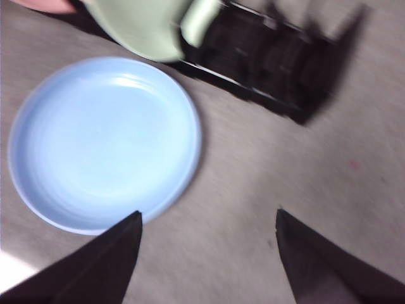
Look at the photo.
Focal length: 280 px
The gripper's remaining advance to be level with the blue plate at pixel 102,142 is 0.21 m.
The TCP reaches the green plate at pixel 146,21 after a tool-frame translation of 0.07 m to the left, 0.09 m up and 0.25 m forward.
Compared with the jaws, the rack at pixel 272,60 is off to the right.
